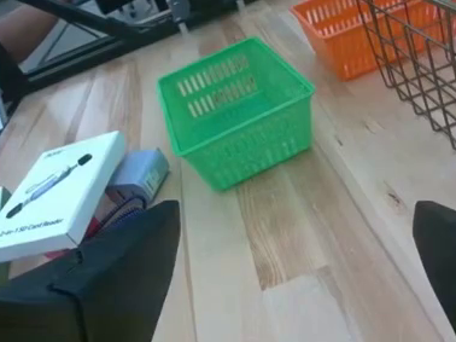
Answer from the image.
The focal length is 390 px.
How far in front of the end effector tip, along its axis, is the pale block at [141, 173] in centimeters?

Around 20.6 centimeters

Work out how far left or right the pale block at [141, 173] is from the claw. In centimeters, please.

Left: 11.2 centimeters

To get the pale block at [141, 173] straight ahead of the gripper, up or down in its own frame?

Down

